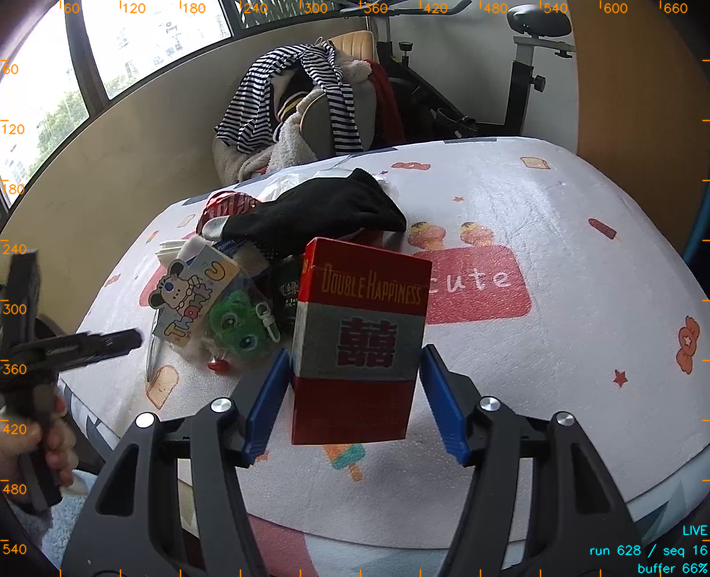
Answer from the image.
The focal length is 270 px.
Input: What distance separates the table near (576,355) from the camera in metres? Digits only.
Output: 0.129
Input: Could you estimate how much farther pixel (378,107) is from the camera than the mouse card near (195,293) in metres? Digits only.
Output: 0.581
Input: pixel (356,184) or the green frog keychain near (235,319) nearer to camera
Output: green frog keychain near (235,319)
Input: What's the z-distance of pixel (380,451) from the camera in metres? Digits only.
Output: 0.132
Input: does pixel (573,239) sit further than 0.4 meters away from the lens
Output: no
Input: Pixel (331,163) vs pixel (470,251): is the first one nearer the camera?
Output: no
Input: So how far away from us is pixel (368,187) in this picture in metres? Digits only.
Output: 0.230
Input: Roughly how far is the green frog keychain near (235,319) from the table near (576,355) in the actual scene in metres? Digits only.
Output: 0.236
